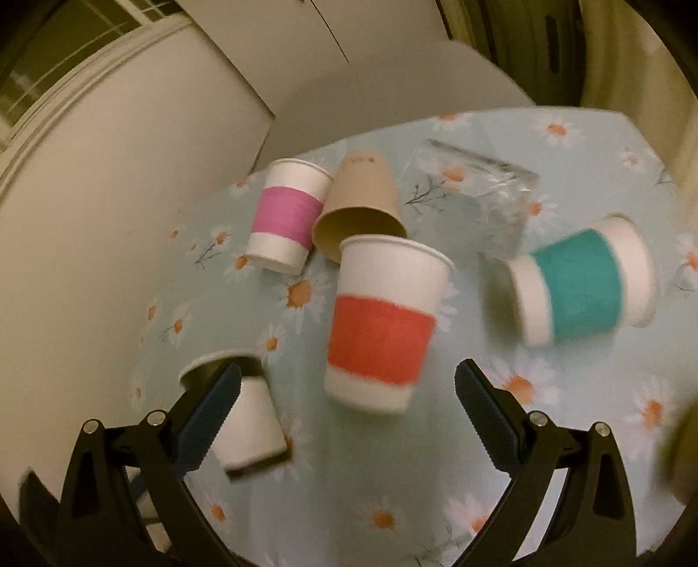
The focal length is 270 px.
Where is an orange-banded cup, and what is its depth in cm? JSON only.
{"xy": [391, 284], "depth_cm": 13.7}
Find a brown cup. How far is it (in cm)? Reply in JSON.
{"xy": [362, 203], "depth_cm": 16.4}
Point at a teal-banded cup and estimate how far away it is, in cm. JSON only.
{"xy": [556, 288], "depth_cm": 10.5}
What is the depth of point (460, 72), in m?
0.34
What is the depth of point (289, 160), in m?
0.21
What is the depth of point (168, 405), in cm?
26.9
